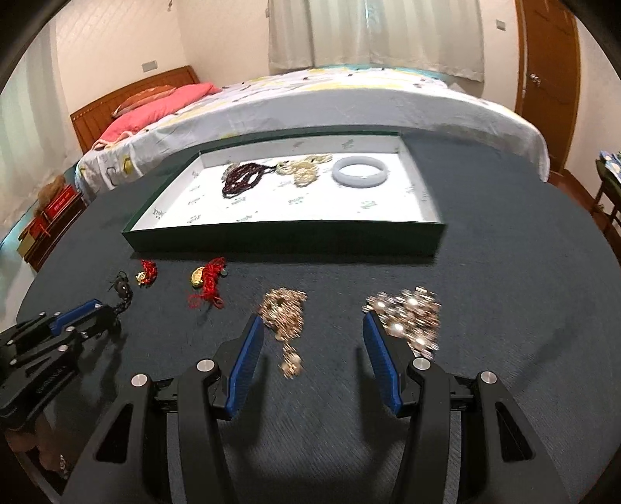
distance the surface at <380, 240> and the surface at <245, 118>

Approximately 0.539 meters

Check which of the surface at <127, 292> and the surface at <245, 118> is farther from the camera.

The surface at <245, 118>

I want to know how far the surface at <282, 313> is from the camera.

Approximately 0.155 meters

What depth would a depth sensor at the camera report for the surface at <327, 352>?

Approximately 0.138 meters

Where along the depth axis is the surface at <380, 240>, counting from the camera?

Approximately 0.172 meters

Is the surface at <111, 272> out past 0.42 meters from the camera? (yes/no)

No

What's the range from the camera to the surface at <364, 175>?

Approximately 0.271 meters

